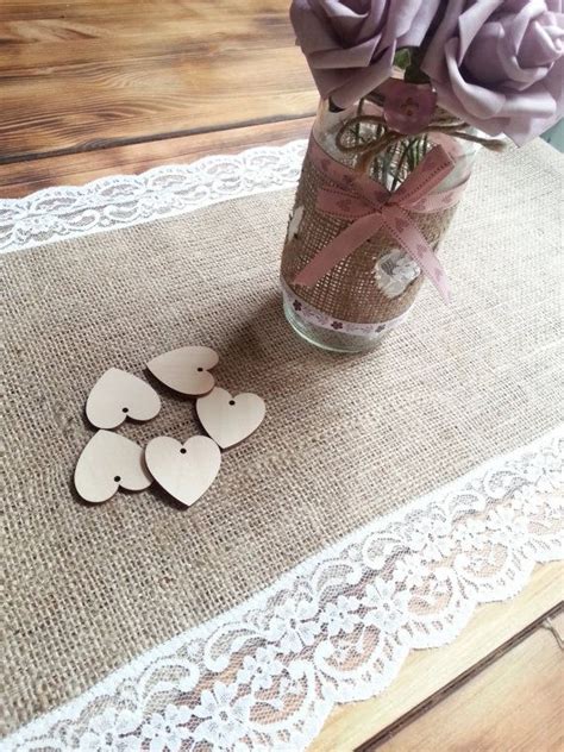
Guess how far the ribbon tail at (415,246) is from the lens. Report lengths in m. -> 0.522 m.
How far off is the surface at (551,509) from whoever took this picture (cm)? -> 55.5 cm.
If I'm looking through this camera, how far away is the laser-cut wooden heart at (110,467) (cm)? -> 51.8 cm.
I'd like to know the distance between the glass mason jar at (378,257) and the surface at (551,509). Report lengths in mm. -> 166 mm.
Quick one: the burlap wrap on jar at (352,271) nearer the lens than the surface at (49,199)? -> Yes.
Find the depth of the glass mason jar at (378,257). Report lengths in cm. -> 53.4 cm.
